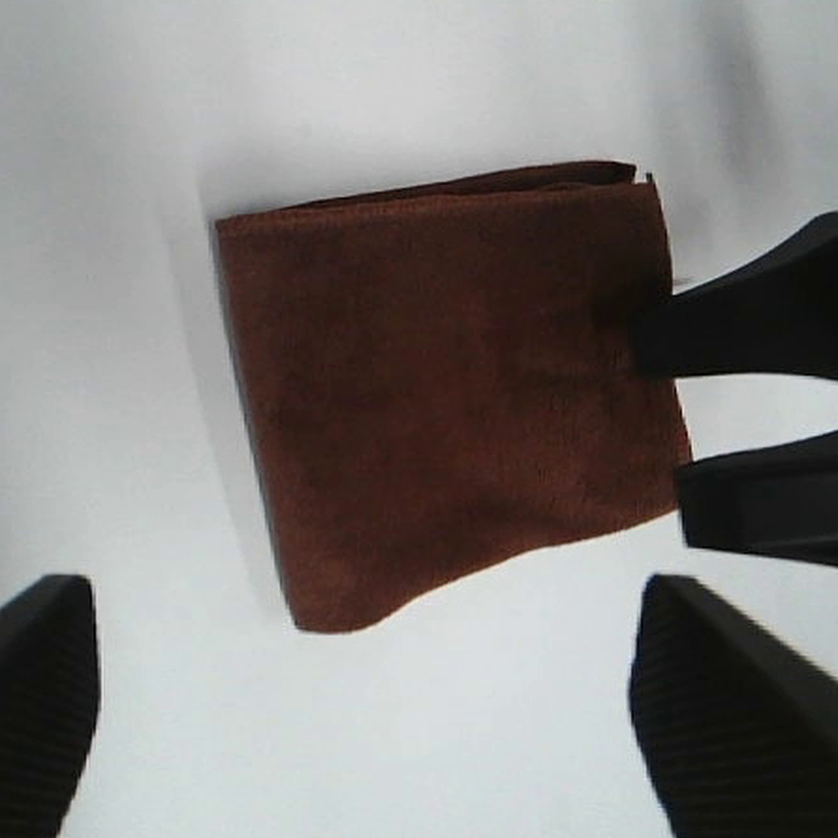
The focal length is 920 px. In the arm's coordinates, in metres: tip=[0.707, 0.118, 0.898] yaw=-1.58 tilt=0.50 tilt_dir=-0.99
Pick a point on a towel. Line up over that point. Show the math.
Towel: at (457, 386)
Going straight down, the gripper lands at: (115, 454)
Gap right in the picture: about 0.106 m
Gap up in the picture: about 0.020 m
Picture right, in the arm's axes = (cos(yaw), sin(yaw)) = (cos(-1.58), sin(-1.58)) = (-0.009, -1.000)
Picture up, in the arm's axes = (-sin(yaw), cos(yaw)) = (1.000, -0.009)
Move = gap right * picture right + gap up * picture up = 0.106 * (-0.009, -1.000) + 0.020 * (1.000, -0.009) = (0.019, -0.106) m
Target = tip + move = (0.707, 0.118) + (0.019, -0.106) = (0.726, 0.012) m
Length of the move = sqrt(0.019^2 + (-0.106)^2) = 0.108 m
Already lined up (within 0.02 m)? 0.108 >= 0.02, so no
